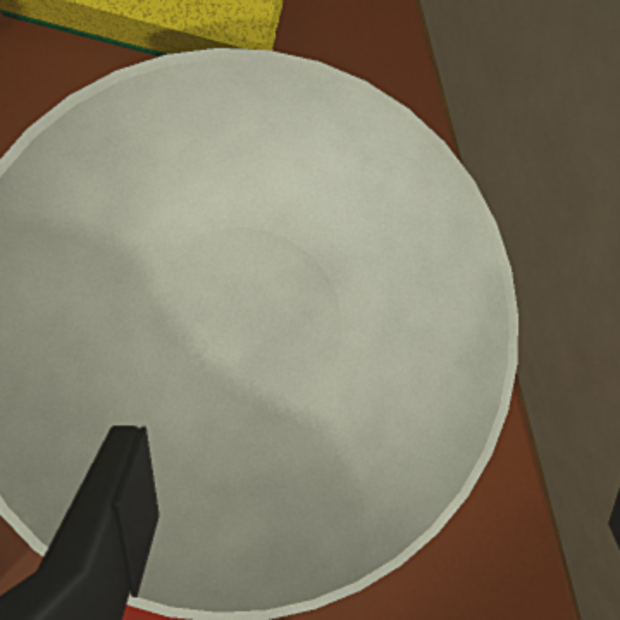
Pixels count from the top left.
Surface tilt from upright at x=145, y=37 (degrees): 0°
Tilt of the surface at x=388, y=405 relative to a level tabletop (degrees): 42°
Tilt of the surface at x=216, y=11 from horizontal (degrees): 0°
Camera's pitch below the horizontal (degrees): 83°
